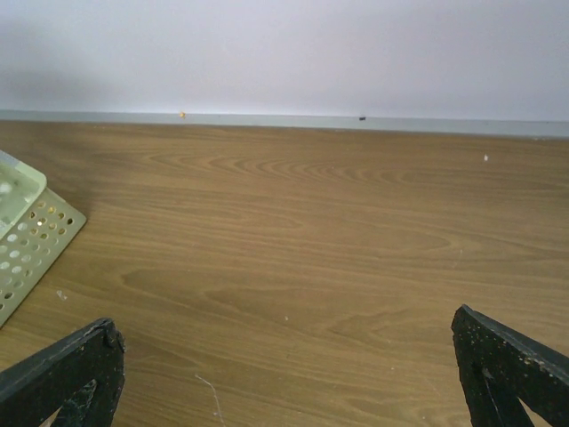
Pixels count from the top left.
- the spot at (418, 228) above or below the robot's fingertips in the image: above
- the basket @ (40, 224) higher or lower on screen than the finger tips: higher
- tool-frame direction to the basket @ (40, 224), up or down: down
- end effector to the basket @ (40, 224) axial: 278 mm
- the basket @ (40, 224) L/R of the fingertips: left
